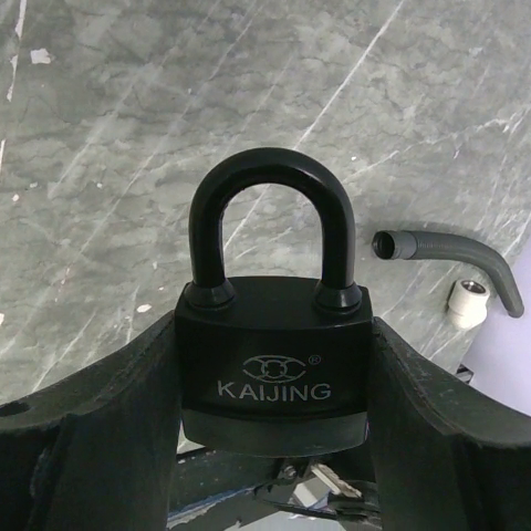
If the white fitting were shoved sideways into the black KAIJING padlock, which side of the white fitting would take the hit, right or left, as the camera sees it?
Left.
If a vertical line is drawn on the image halfway between the white fitting and the black KAIJING padlock, is the black KAIJING padlock to its left or right?
Left.
A rope from the camera is just long enough to reach the white fitting. Would it reach the black KAIJING padlock too?
Yes.
